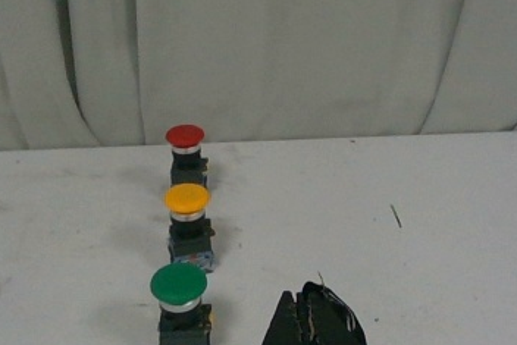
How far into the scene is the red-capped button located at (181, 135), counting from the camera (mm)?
575 millimetres.

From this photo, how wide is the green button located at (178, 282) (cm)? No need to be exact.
4 centimetres.

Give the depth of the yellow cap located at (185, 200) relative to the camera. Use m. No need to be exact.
0.47 metres.

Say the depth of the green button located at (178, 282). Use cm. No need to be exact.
39 centimetres.

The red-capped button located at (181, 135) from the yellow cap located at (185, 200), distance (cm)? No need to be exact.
12 centimetres.

